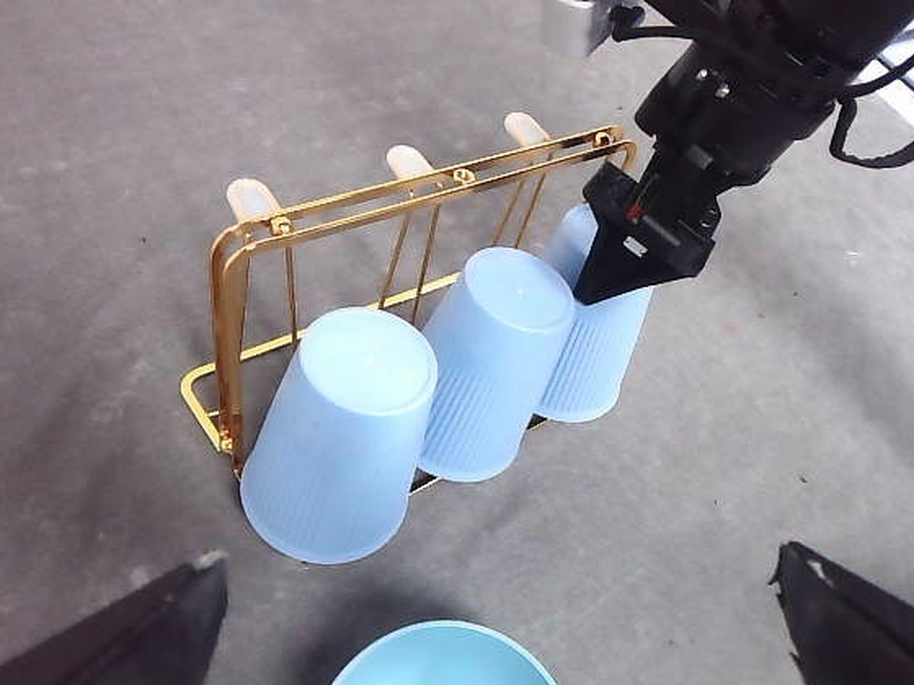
(1) Suppose you trimmed away the left half of the picture. Would most of the gold rack at <289, 227> remain?
A) yes
B) no
Solution: B
(2) Because of the gold rack at <289, 227>, which side of the frame is the risky lane, left or right?
A) left
B) right
Solution: A
